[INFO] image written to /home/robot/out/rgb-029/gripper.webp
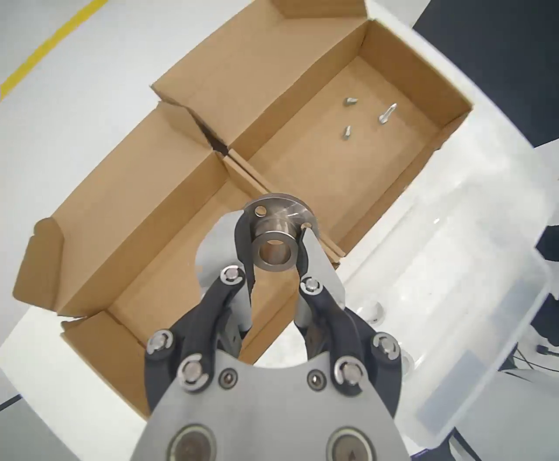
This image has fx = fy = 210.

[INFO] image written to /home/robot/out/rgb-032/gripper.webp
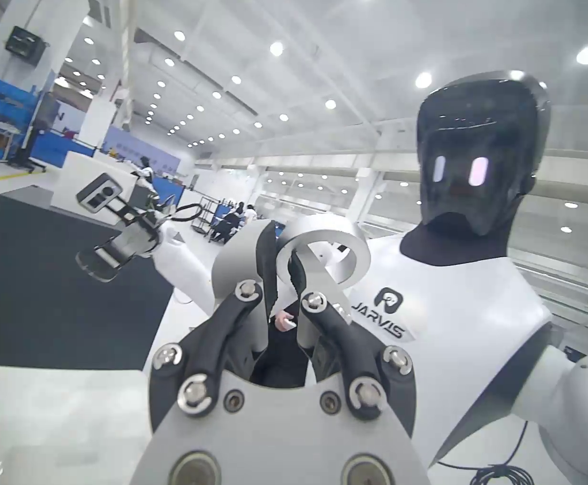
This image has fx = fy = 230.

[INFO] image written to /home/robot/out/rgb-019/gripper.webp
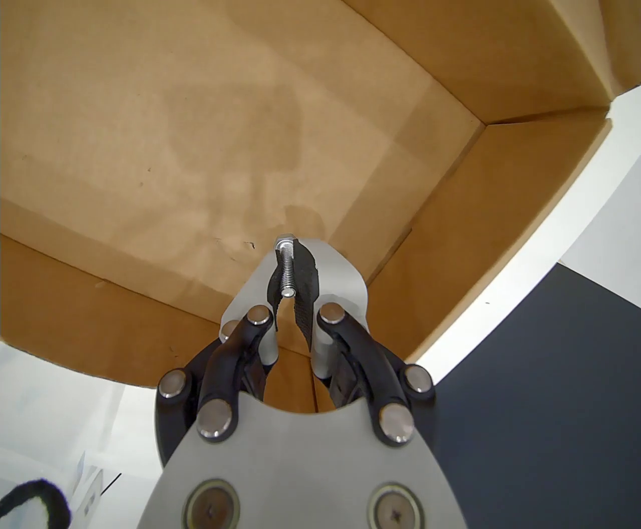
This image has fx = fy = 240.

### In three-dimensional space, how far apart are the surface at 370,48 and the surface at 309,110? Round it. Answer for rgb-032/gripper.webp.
217 cm

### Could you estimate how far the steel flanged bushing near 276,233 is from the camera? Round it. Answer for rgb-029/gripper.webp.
12 cm

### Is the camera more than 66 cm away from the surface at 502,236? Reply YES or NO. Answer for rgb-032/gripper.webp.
NO

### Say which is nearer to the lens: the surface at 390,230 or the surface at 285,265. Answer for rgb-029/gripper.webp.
the surface at 285,265

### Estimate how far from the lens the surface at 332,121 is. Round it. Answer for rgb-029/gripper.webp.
35 cm

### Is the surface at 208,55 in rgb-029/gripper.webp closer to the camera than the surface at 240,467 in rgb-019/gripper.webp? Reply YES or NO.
NO

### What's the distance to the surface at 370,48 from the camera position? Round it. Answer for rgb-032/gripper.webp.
344 cm

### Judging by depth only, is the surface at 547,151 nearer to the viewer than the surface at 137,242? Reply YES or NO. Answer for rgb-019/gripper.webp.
YES

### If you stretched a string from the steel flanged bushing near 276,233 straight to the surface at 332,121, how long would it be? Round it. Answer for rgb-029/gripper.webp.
32 cm

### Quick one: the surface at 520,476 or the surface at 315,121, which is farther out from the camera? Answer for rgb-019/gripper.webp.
the surface at 520,476

